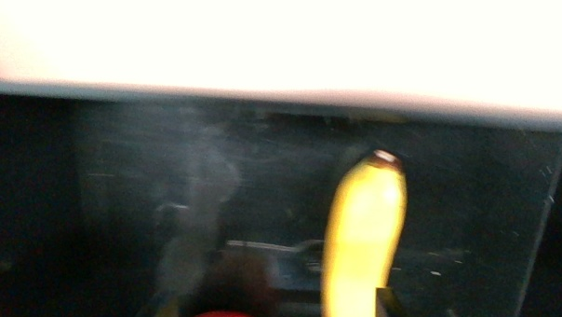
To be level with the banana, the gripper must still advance 4 centimetres.
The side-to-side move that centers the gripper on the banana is 5 centimetres to the right.
